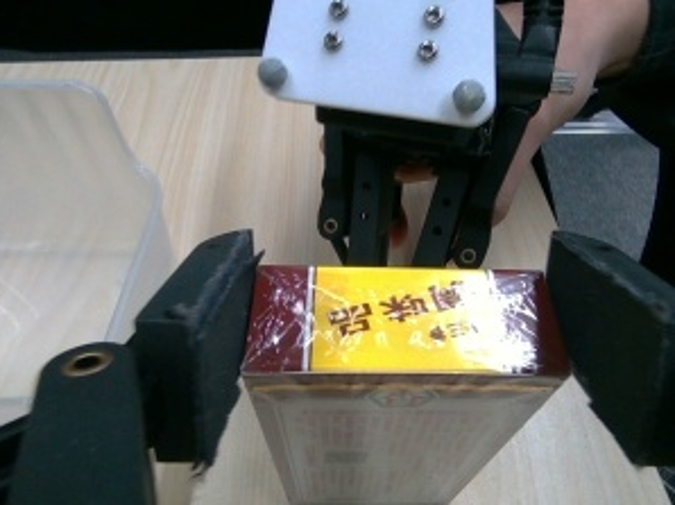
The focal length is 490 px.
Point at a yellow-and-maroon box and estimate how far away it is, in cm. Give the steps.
Position in the image: (406, 361)
Endpoints: (245, 384), (553, 389)
Apparent size = √((553 − 245)² + (389 − 384)²) = 308 px
Actual size ≈ 5.2 cm
Distance from the camera = focal length × actual size ÷ apparent size = 490 × 5.2 ÷ 308 = 8.3 cm
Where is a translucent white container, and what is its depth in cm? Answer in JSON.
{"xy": [26, 250], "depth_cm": 25.7}
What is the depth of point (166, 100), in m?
0.343
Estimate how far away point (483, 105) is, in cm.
11.2
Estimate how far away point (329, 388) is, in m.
0.082
